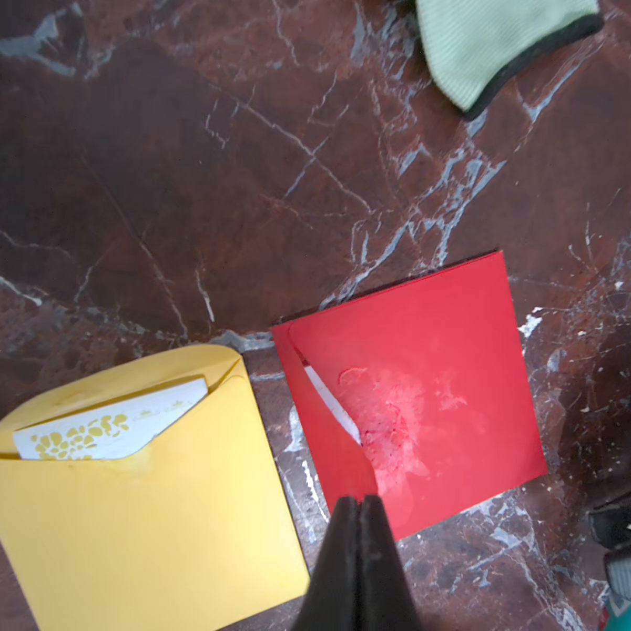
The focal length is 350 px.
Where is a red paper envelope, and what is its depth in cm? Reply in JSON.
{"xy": [415, 353], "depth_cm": 16.1}
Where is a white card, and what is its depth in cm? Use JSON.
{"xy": [107, 432], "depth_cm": 14.0}
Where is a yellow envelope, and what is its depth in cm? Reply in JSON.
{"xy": [156, 540], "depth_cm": 15.1}
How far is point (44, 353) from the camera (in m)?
0.137
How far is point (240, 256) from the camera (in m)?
0.146
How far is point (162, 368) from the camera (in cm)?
14.1
